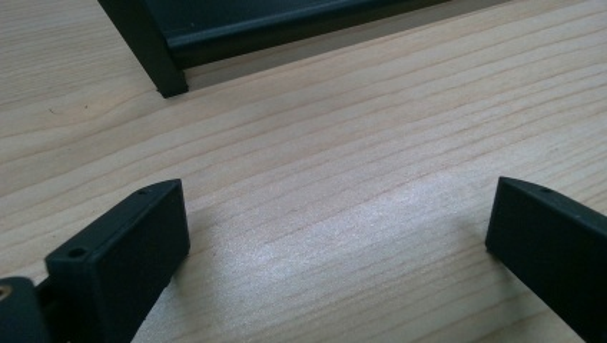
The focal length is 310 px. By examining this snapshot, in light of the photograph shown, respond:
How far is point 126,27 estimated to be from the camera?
6.5 cm

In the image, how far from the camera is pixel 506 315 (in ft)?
0.200

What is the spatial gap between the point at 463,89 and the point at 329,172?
4.6 cm

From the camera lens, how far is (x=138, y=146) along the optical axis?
0.079 m

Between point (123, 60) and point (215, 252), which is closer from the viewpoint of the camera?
point (215, 252)

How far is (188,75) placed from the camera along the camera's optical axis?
9.0 cm

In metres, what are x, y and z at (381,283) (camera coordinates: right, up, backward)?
(0.016, -0.023, -0.064)

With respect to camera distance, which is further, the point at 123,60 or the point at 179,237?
the point at 123,60

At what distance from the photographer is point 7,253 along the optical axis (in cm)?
6.7

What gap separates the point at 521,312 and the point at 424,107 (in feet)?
0.169

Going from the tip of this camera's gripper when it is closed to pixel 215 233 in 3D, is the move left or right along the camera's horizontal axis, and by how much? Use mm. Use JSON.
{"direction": "left", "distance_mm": 29}

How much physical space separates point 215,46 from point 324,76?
31 mm

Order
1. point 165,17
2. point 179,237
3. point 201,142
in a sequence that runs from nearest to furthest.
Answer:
point 179,237 → point 201,142 → point 165,17

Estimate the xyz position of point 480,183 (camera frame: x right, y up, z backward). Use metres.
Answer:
(0.042, -0.003, -0.074)

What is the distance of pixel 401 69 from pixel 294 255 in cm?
6.1

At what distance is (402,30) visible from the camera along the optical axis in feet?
0.317

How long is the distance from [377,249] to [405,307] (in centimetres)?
1.3

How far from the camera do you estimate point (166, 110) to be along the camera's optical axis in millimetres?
84

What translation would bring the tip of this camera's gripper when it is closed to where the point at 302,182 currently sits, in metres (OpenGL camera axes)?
(-0.010, 0.005, 0.039)

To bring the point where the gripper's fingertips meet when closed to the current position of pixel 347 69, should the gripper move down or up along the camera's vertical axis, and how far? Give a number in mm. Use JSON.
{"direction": "up", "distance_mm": 37}

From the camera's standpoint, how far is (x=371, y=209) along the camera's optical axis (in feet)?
0.233

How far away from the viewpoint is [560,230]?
47 millimetres

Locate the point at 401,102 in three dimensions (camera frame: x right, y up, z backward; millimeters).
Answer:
(27, 19, -84)

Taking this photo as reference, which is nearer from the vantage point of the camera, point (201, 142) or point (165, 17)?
point (201, 142)

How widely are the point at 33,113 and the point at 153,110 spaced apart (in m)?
0.033

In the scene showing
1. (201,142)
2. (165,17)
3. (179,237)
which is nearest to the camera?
(179,237)

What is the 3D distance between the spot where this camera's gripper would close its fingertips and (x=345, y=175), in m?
0.039
